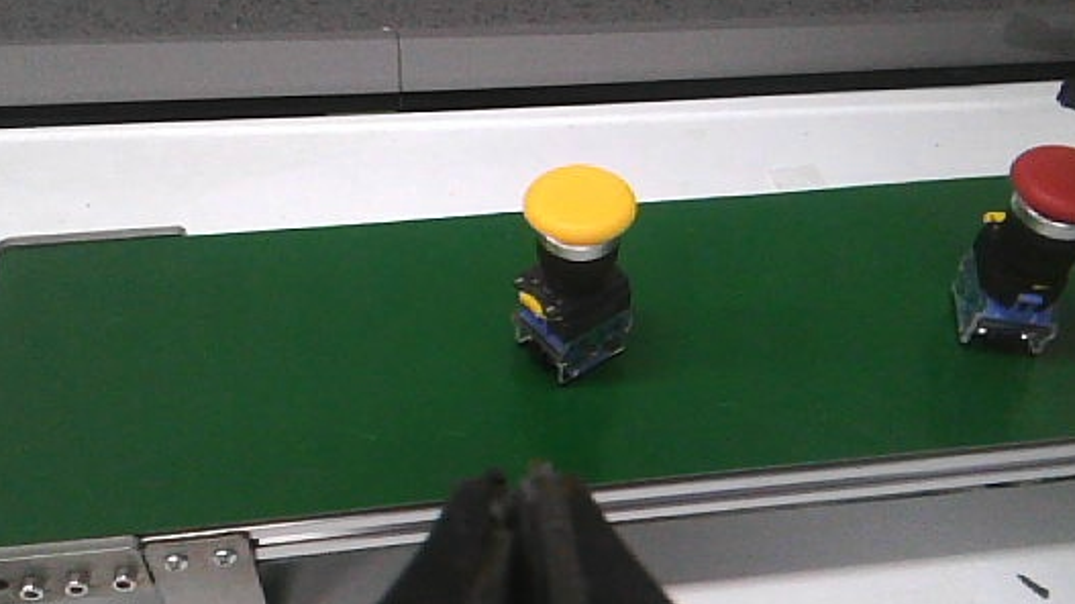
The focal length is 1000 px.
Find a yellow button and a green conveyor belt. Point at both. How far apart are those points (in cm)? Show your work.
Yellow button: at (580, 205), depth ≈ 33.4 cm
Green conveyor belt: at (172, 384), depth ≈ 36.8 cm
Gap in the image plane ≈ 16.0 cm
Depth gap = 36.8 − 33.4 = 3.4 cm
Distance = √(gap in the image plane² + depth gap²) = √(16.0² + 3.4²) = 16.4 cm
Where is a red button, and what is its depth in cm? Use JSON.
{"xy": [1065, 184], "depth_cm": 34.2}
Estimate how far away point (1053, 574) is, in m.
0.398
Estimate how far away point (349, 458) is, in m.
0.346
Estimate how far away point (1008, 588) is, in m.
0.393
